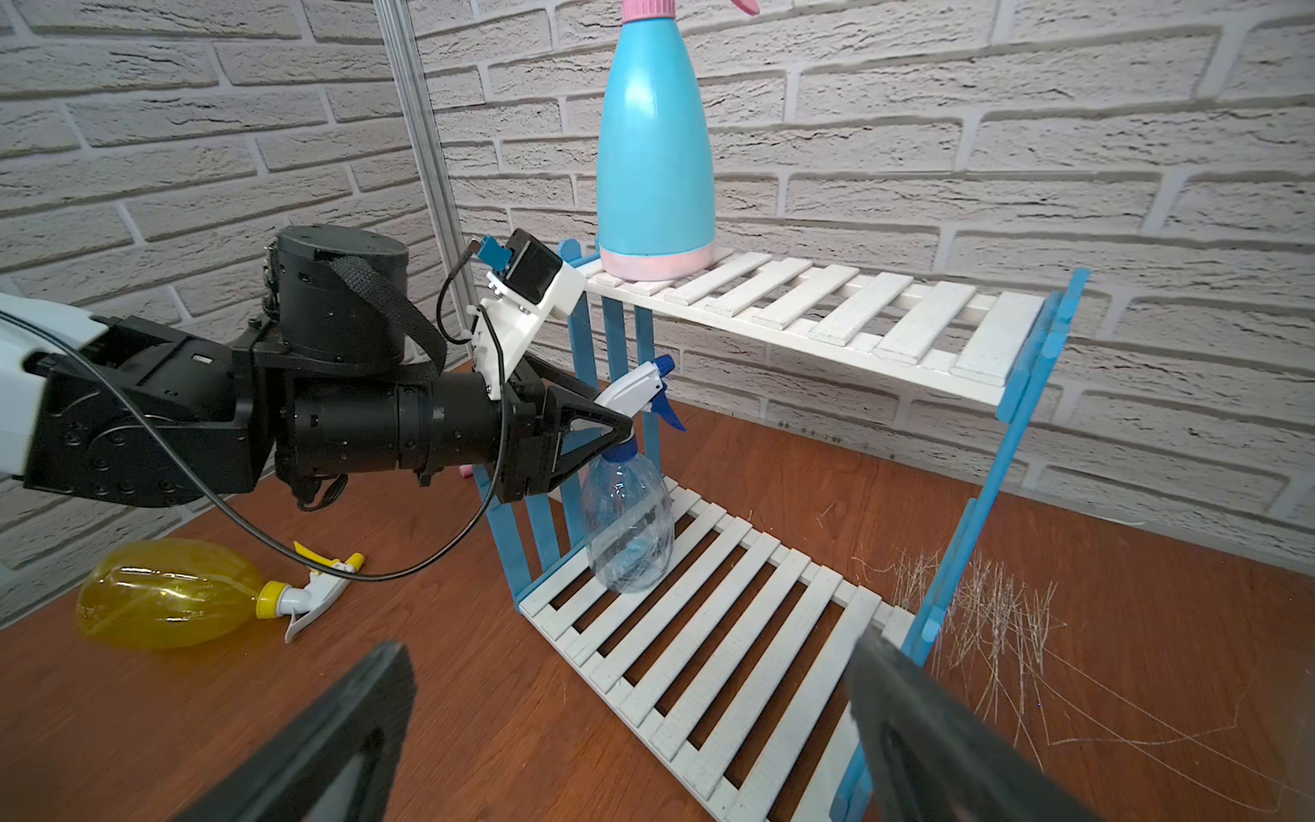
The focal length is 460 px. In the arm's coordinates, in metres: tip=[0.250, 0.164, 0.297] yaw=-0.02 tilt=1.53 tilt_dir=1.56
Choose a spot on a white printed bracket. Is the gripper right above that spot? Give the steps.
White printed bracket: pixel (522, 314)
Going straight down, the gripper lands: below the picture
Error right in the picture ≈ -0.071 m
Error up in the picture ≈ 0.215 m
Picture right, in the arm's axes = (cos(yaw), sin(yaw)) = (cos(-0.02), sin(-0.02)) = (1.000, -0.020)
Picture up, in the arm's axes = (-sin(yaw), cos(yaw)) = (0.020, 1.000)
Move = error right * picture right + error up * picture up = -0.071 * (1.000, -0.020) + 0.215 * (0.020, 1.000) = (-0.067, 0.216) m
New position = tip + move = (0.250, 0.164) + (-0.067, 0.216) = (0.183, 0.380) m
Length of the move = sqrt((-0.067)^2 + 0.216^2) = 0.226 m
Lined up (within 0.02 m)? 0.226 >= 0.02, so no
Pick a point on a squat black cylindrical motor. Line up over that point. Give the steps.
Squat black cylindrical motor: pixel (341, 285)
Going straight down, the gripper lands: below the picture
Error right in the picture ≈ -0.139 m
Error up in the picture ≈ 0.159 m
Picture right, in the arm's axes = (cos(yaw), sin(yaw)) = (cos(-0.02), sin(-0.02)) = (1.000, -0.020)
Picture up, in the arm's axes = (-sin(yaw), cos(yaw)) = (0.020, 1.000)
Move = error right * picture right + error up * picture up = -0.139 * (1.000, -0.020) + 0.159 * (0.020, 1.000) = (-0.136, 0.162) m
New position = tip + move = (0.250, 0.164) + (-0.136, 0.162) = (0.114, 0.326) m
Length of the move = sqrt((-0.136)^2 + 0.162^2) = 0.212 m
Lined up to begin with (within 0.02 m)? 0.212 >= 0.02, so no
